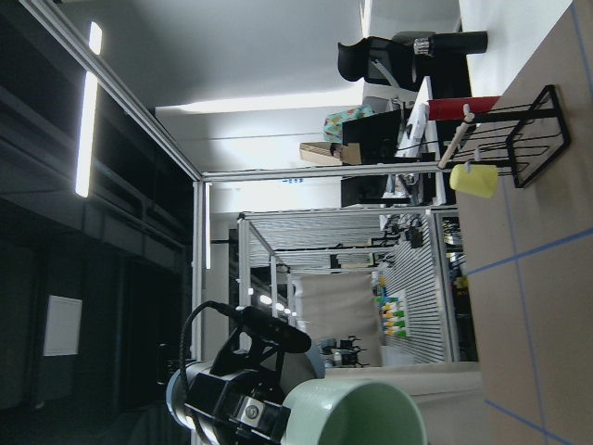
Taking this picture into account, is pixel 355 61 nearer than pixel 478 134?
No

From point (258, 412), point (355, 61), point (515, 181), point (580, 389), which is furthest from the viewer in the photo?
point (355, 61)

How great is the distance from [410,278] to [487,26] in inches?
61.52

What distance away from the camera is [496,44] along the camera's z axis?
1.33 metres

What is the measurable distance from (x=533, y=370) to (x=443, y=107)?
2.536 feet

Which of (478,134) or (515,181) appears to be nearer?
(515,181)

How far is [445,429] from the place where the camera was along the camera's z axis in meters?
1.75

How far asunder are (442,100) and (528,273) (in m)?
0.61

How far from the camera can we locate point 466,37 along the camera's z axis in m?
1.41

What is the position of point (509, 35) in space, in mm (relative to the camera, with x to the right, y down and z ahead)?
(616, -538, 1237)

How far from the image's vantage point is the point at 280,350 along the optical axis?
45.3 centimetres

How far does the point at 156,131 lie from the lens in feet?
3.78

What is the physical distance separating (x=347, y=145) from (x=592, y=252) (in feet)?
5.43

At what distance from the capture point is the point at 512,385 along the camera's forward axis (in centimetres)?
111.3

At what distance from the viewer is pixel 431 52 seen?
144.1cm

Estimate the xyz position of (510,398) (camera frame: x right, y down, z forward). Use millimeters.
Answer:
(570, 473, 1139)

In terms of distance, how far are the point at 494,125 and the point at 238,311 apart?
96.7 cm

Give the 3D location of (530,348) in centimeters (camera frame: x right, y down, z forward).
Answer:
(54.9, 29.9, 100.2)

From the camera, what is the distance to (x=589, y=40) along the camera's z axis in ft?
2.33

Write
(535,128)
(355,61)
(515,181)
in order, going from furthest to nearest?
(355,61) → (515,181) → (535,128)

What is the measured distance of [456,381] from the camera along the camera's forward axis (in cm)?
182.2

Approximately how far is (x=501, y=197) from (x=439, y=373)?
106.1 cm
